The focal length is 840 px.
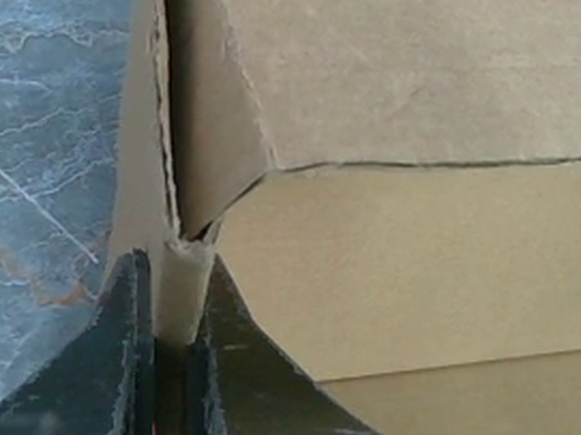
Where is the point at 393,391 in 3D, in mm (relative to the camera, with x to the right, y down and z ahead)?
(31, 54, 273)

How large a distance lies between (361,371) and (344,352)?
0.66 inches

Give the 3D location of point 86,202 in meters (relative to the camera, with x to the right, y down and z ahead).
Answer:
(-0.065, -0.005, 0.261)

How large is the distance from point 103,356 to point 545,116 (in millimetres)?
59

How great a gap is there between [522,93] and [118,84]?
0.187 meters

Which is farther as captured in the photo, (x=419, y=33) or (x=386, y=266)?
(x=386, y=266)

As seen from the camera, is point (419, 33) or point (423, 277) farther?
point (423, 277)

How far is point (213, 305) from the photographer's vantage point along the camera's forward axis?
0.389 feet

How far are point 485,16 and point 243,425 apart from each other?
0.064 meters

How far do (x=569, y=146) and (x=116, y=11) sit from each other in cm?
20.2

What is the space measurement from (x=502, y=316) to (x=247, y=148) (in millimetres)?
182

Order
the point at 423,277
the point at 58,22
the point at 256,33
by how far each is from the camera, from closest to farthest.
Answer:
the point at 256,33, the point at 423,277, the point at 58,22

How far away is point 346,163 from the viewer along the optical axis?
3.62 inches

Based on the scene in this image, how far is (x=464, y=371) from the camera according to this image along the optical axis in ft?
0.921

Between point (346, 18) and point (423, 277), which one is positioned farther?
point (423, 277)

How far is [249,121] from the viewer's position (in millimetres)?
95

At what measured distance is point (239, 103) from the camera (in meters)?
0.098

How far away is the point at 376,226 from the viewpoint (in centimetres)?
20.3

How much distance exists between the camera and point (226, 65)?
10.2 cm

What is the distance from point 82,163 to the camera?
26.2 cm

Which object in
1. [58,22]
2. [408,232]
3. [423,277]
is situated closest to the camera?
[408,232]

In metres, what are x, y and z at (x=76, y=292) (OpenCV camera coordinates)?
(-0.067, 0.023, 0.257)

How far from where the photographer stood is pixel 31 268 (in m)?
0.253
